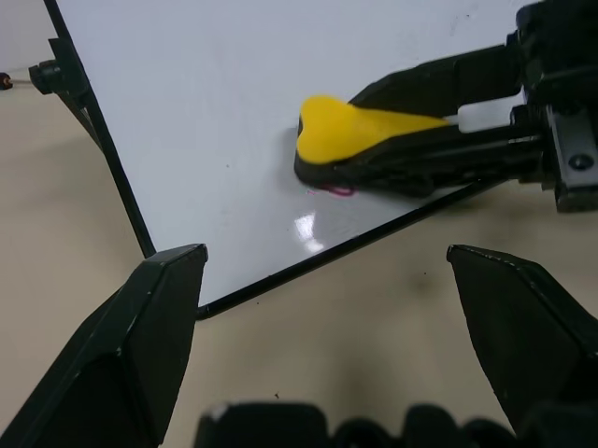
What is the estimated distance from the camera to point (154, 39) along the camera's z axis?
176 mm

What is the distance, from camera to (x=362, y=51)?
0.20 metres

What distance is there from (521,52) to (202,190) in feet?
0.42

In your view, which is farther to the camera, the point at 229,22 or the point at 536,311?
the point at 229,22

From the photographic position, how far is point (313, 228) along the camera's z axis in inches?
6.44

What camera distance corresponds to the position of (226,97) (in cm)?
17.4

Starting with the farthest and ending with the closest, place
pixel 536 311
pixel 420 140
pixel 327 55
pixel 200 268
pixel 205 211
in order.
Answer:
pixel 327 55, pixel 205 211, pixel 420 140, pixel 200 268, pixel 536 311

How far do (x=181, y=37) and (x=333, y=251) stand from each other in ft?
0.42

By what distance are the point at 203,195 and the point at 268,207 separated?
0.094ft

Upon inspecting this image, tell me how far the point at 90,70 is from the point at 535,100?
0.18 m

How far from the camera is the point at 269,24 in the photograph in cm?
19.0

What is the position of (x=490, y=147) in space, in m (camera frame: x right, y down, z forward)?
(0.065, -0.027, 0.125)

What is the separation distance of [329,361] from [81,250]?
5.36 inches

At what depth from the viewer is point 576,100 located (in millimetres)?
109

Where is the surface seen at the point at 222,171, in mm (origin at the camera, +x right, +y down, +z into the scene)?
(-34, -24, 164)

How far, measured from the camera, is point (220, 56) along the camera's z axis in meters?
0.18

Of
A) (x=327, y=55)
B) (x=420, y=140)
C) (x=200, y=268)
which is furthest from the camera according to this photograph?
(x=327, y=55)

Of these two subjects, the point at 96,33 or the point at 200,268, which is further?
the point at 96,33

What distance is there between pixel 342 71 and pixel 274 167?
6.6 centimetres

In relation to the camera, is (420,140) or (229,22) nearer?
(420,140)

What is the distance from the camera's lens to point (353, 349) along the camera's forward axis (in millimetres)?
134

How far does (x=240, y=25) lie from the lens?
187 millimetres

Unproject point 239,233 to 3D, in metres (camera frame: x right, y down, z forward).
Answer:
(-0.025, 0.003, 0.158)
